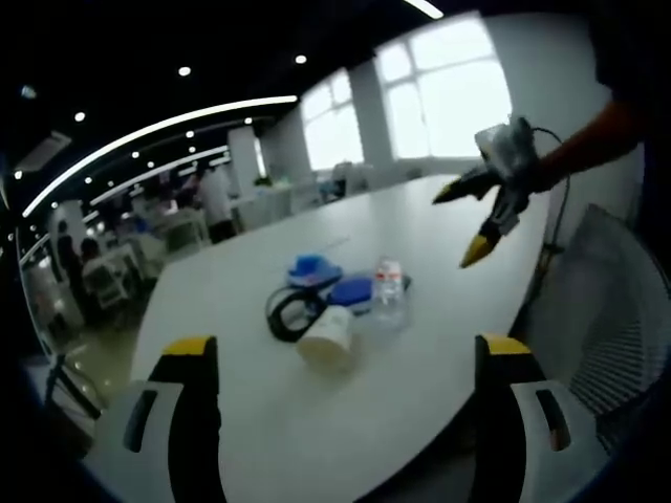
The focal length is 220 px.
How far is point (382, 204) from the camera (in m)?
1.132
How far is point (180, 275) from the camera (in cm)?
71.3
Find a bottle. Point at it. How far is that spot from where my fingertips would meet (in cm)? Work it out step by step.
Where the fingertips would meet: pixel (339, 331), depth ≈ 12.4 cm
Bottle: pixel (388, 309), depth ≈ 34.9 cm
Ahead = object depth - fingertip depth = 34.9 - 12.4 = 22.5 cm
Right of the fingertips ≈ 7.6 cm
Down from the fingertips ≈ 5.4 cm
Distance = sqrt(ahead^2 + right^2 + down^2) = sqrt(22.5^2 + 7.6^2 + 5.4^2) = 24.4 cm
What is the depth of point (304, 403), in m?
0.228
